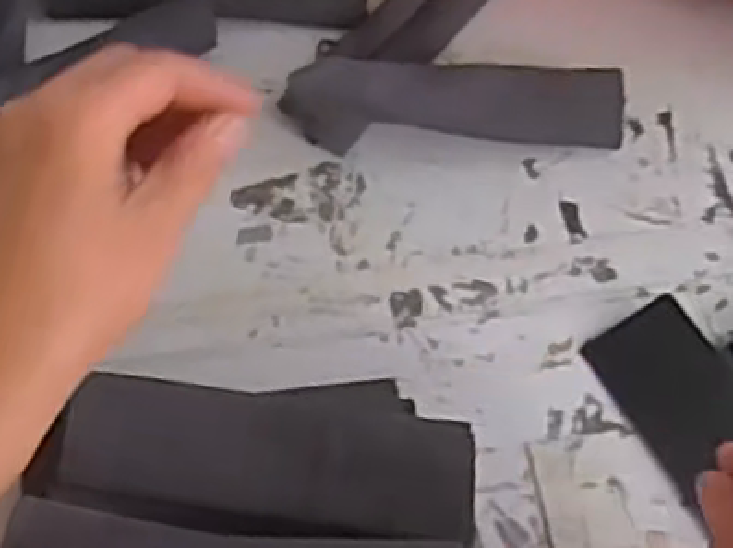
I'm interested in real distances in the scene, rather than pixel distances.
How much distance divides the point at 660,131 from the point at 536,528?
18.7 cm

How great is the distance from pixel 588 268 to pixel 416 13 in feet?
0.456

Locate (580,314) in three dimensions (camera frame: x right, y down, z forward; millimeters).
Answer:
(89, 16, 511)

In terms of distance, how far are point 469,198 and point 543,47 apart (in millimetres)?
90

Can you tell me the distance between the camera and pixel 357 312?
0.505 meters

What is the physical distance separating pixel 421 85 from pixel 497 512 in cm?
17.8

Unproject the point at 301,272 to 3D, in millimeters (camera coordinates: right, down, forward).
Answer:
(-28, -1, 509)

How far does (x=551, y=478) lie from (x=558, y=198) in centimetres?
12.2

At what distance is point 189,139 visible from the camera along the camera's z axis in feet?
1.252

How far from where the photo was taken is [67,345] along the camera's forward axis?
0.338 m

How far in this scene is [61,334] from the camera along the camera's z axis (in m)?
0.337

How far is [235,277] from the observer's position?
1.649 feet

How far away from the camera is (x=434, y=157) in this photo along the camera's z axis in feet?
1.738

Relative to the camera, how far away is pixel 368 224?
0.518 metres

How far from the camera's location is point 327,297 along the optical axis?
19.92 inches

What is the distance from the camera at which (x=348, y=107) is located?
19.94 inches

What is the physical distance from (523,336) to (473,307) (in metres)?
0.024

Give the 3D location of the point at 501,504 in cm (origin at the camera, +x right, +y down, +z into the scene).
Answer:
(5.2, 9.0, 48.3)
